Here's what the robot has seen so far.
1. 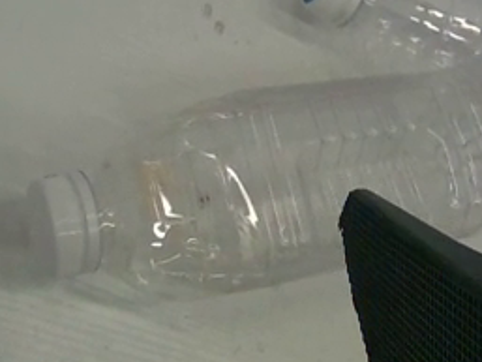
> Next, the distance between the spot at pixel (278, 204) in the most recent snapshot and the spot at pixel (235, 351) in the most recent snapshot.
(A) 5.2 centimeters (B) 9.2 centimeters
(B) 9.2 centimeters
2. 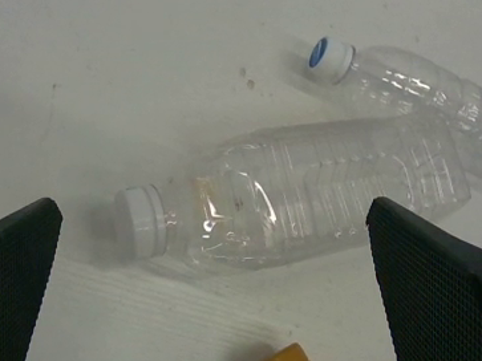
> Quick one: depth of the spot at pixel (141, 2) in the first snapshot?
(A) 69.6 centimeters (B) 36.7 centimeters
(B) 36.7 centimeters
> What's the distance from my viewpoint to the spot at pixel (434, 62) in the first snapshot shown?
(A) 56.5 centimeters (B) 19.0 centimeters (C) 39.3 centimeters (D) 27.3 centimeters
(C) 39.3 centimeters
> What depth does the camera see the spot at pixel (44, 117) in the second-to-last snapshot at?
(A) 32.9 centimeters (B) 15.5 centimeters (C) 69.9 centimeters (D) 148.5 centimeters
(A) 32.9 centimeters
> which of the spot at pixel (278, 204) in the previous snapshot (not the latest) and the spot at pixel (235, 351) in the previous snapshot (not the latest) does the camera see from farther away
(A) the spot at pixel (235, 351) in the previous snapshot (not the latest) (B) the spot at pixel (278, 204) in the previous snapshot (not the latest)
(A) the spot at pixel (235, 351) in the previous snapshot (not the latest)
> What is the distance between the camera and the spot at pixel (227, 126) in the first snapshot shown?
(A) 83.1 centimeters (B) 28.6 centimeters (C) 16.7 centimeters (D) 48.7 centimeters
(B) 28.6 centimeters
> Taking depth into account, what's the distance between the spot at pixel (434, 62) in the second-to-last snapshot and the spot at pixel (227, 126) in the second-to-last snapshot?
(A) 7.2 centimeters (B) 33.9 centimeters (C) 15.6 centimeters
(C) 15.6 centimeters
